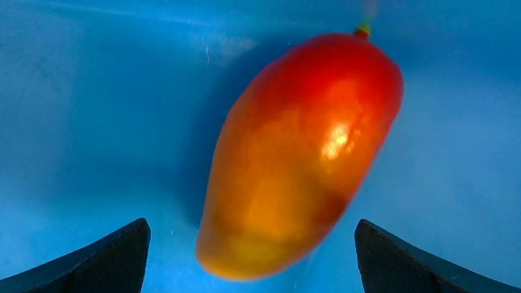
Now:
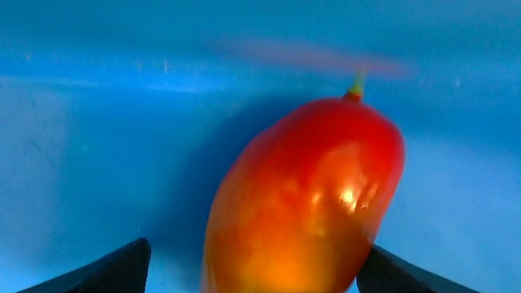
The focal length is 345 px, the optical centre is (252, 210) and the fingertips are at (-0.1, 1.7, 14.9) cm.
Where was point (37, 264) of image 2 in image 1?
[43, 194]
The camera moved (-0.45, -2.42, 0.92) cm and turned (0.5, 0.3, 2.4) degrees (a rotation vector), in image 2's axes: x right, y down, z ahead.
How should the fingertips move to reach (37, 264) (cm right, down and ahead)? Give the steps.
Match in image 1: (43, 194)
Lens distortion: small
Corrected for the turn = (43, 194) rotated by (-0.5, -0.3, -2.4) degrees = (40, 206)
Parallax in y = 206 − 264 = -58 px
Pixels from centre = 206 − 210 = -4 px
Depth = (focal length × move down − pixels from centre × move ahead) / parallax = (345 × (-2.42) − (-4) × 0.92) / (-58) = (-834.9 − (-3.68)) / (-58) = -831.22 / (-58) = 14.3 cm
Right of the camera ≈ -9.1 cm
Down from the camera ≈ 2.3 cm
Offset = (right, down, depth) − fingertips = (-9.1, 2.3, 14.3) − (-0.1, 1.7, 14.9) = (-9.0, 0.6, -0.6) cm
Would the fingertips close on that exact spot? no
